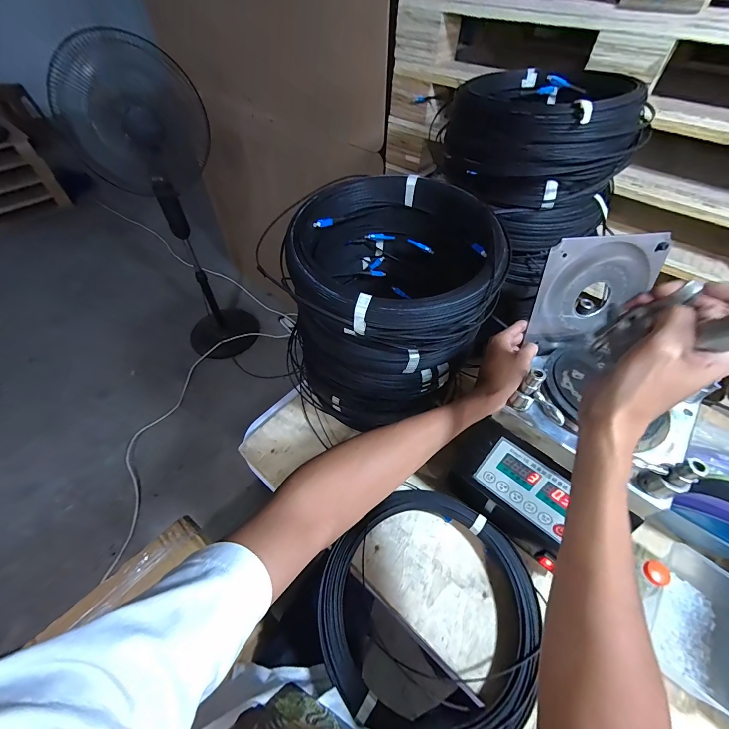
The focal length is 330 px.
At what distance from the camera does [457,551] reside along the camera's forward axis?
0.556m

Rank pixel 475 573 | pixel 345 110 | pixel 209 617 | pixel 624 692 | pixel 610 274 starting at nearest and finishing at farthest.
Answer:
1. pixel 209 617
2. pixel 624 692
3. pixel 610 274
4. pixel 475 573
5. pixel 345 110

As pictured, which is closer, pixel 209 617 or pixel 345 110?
pixel 209 617

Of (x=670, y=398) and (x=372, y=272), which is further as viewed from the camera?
(x=372, y=272)

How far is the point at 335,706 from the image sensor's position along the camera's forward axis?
0.395 meters

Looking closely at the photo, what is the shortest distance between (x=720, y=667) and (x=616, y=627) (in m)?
0.450

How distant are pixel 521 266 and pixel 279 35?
1.404 meters

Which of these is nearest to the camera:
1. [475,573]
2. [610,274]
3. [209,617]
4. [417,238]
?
[209,617]

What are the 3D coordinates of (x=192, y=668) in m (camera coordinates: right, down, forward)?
(-0.096, 0.169, 0.183)

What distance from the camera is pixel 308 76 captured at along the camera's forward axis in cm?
137.0

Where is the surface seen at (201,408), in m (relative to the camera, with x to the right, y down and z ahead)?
(-0.840, 0.225, 1.699)

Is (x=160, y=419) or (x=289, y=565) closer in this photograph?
(x=289, y=565)

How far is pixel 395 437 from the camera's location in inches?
14.06

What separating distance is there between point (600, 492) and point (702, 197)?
775mm

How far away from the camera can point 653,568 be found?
430 mm

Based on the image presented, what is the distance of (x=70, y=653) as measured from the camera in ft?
0.553

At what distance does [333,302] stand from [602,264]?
0.364 metres

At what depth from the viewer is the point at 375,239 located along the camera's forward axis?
0.622 metres

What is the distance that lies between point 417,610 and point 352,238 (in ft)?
2.039

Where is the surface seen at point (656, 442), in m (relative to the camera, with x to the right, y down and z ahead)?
(0.374, 0.100, 0.421)

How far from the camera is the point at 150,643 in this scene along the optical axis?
180 mm

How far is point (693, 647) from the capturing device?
1.566ft

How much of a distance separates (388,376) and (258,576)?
1.042 feet
